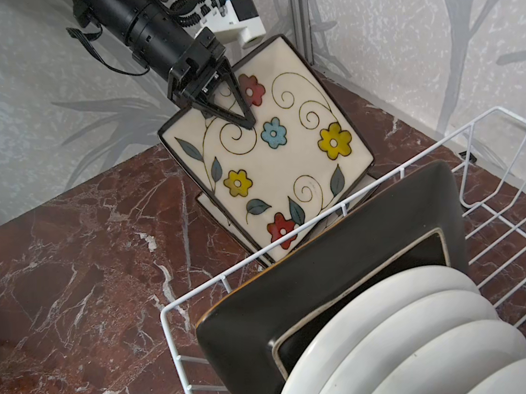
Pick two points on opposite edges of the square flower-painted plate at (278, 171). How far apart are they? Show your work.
Actual span ≈ 21.4 cm
Edge pixels: (207, 195), (331, 97)
Span in the image = √((331 - 207)² + (195 - 97)²) = 158 px
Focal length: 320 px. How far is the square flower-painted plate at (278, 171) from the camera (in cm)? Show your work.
Depth = focal length × actual span / span in the image = 320 × 21.4 / 158 = 43.3 cm
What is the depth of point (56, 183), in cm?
63.3
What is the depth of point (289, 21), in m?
0.73
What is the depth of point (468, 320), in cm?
19.9
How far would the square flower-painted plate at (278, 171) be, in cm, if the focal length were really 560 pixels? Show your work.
Depth = focal length × actual span / span in the image = 560 × 21.4 / 158 = 75.8 cm
